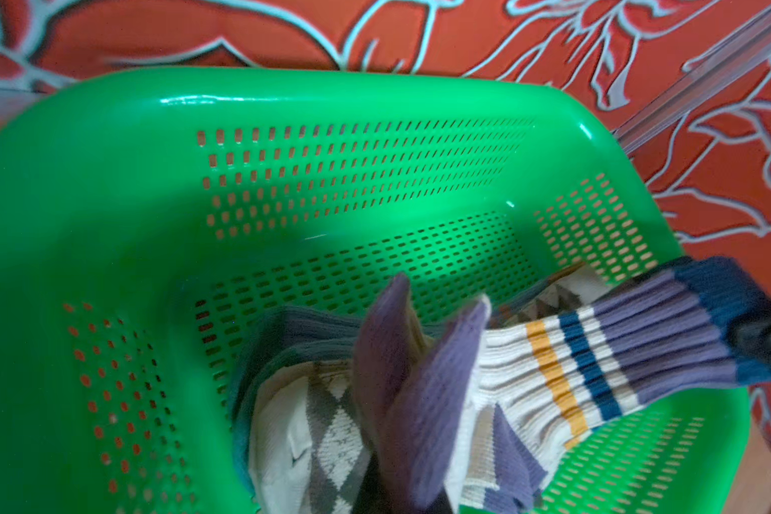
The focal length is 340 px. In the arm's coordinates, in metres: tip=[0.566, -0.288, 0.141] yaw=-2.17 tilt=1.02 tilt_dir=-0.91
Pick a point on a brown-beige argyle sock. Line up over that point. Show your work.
Brown-beige argyle sock: pixel (323, 456)
Going straight down, the gripper lands at: (326, 466)
Offset right in the image: about -0.003 m
Offset up in the image: about 0.004 m
Image right, in the arm's axes = (cos(yaw), sin(yaw)) = (cos(-2.17), sin(-2.17)) = (-0.564, -0.826)
Image up, in the arm's axes = (-sin(yaw), cos(yaw)) = (0.826, -0.564)
Move = offset right * image right + offset up * image up = -0.003 * (-0.564, -0.826) + 0.004 * (0.826, -0.564) = (0.005, 0.000) m
New position = tip + move = (0.566, -0.288) + (0.005, 0.000) = (0.571, -0.288) m
Length of the move = sqrt(0.005^2 + 0.000^2) = 0.005 m
Lined up already (within 0.02 m)? 0.005 < 0.02, so yes
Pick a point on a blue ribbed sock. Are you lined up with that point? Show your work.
Blue ribbed sock: pixel (291, 336)
Going straight down, the gripper lands at: (326, 466)
Offset right in the image: about -0.021 m
Offset up in the image: about 0.061 m
Image right, in the arm's axes = (cos(yaw), sin(yaw)) = (cos(-2.17), sin(-2.17)) = (-0.564, -0.826)
Image up, in the arm's axes = (-sin(yaw), cos(yaw)) = (0.826, -0.564)
Move = offset right * image right + offset up * image up = -0.021 * (-0.564, -0.826) + 0.061 * (0.826, -0.564) = (0.062, -0.017) m
New position = tip + move = (0.566, -0.288) + (0.062, -0.017) = (0.628, -0.305) m
Length of the move = sqrt(0.062^2 + (-0.017)^2) = 0.064 m
Lined up (within 0.02 m)? 0.064 >= 0.02, so no
